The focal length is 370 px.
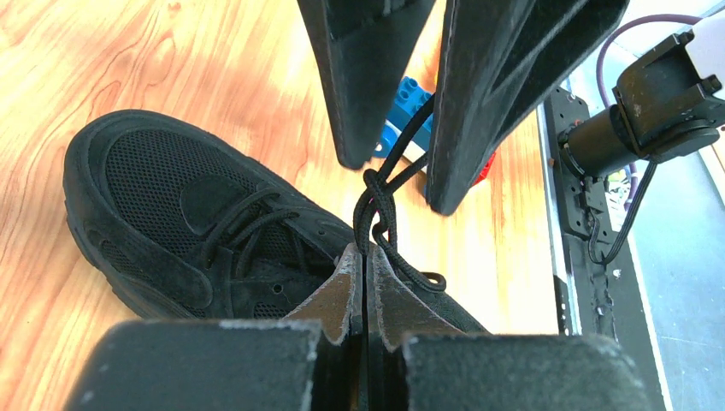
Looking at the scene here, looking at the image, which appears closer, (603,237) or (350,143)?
(350,143)

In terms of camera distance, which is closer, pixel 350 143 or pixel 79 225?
pixel 350 143

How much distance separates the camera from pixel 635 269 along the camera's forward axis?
39.7cm

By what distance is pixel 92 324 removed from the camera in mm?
184

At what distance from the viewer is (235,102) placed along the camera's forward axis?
0.265 meters

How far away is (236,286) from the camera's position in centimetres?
15.0

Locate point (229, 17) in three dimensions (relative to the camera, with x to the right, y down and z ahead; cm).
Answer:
(-11.1, -15.2, 29.0)

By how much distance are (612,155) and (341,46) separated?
1.215ft

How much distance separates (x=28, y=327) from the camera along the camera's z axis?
174 millimetres

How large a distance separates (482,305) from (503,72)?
237 millimetres

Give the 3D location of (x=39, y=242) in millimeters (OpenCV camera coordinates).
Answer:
(-169, 17, 187)

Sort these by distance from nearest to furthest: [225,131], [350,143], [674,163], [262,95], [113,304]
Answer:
[350,143]
[113,304]
[225,131]
[262,95]
[674,163]

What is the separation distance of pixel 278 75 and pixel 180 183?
0.528 feet

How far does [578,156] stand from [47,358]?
1.505 feet

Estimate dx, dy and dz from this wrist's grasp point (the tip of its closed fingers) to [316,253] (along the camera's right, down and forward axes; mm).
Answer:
(-22, 2, 12)

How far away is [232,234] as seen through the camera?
0.159m

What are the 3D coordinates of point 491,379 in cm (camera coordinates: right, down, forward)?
(1.1, 1.5, 3.2)

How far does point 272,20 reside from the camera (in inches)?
12.14

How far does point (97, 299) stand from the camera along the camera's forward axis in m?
0.189

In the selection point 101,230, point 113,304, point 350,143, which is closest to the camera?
point 350,143

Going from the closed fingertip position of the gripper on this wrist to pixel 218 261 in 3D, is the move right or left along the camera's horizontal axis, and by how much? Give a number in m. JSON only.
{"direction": "left", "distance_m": 0.061}

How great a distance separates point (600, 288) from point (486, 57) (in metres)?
0.365

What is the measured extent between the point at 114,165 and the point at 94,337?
0.091 m

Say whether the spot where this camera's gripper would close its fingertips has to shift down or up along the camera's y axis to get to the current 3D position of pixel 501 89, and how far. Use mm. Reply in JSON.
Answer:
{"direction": "up", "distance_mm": 49}

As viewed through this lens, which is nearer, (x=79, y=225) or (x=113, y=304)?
(x=79, y=225)

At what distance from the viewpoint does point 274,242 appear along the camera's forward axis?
16.4cm

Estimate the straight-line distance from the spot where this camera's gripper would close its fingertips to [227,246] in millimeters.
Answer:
59
